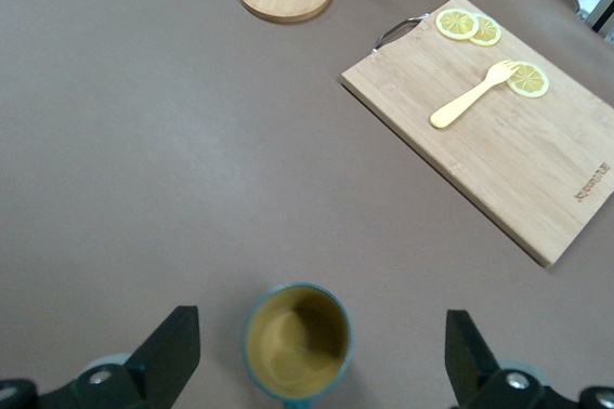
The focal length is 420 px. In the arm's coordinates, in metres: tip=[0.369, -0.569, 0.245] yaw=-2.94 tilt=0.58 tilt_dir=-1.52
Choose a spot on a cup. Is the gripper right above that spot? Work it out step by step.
Cup: pixel (297, 337)
Spot straight below the gripper: (315, 368)
Error right in the picture ~ -0.017 m
Error up in the picture ~ 0.027 m
Picture right, in the arm's axes = (cos(yaw), sin(yaw)) = (cos(-2.94), sin(-2.94)) = (-0.980, -0.200)
Picture up, in the arm's axes = (-sin(yaw), cos(yaw)) = (0.200, -0.980)
Move = error right * picture right + error up * picture up = -0.017 * (-0.980, -0.200) + 0.027 * (0.200, -0.980) = (0.022, -0.023) m
Goal = tip + move = (0.369, -0.569) + (0.022, -0.023) = (0.391, -0.592) m
Distance to move = sqrt(0.022**2 + (-0.023)**2) = 0.032 m
Lined up (within 0.02 m)? 0.032 >= 0.02, so no
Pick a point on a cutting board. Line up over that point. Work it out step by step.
Cutting board: pixel (543, 160)
Spot straight below the gripper: (315, 368)
Error right in the picture ~ 0.264 m
Error up in the picture ~ 0.219 m
Picture right, in the arm's axes = (cos(yaw), sin(yaw)) = (cos(-2.94), sin(-2.94)) = (-0.980, -0.200)
Picture up, in the arm's axes = (-sin(yaw), cos(yaw)) = (0.200, -0.980)
Move = error right * picture right + error up * picture up = 0.264 * (-0.980, -0.200) + 0.219 * (0.200, -0.980) = (-0.215, -0.267) m
Goal = tip + move = (0.369, -0.569) + (-0.215, -0.267) = (0.154, -0.836) m
Distance to move = sqrt((-0.215)**2 + (-0.267)**2) = 0.343 m
Lined up already (within 0.02 m)? 0.343 >= 0.02, so no
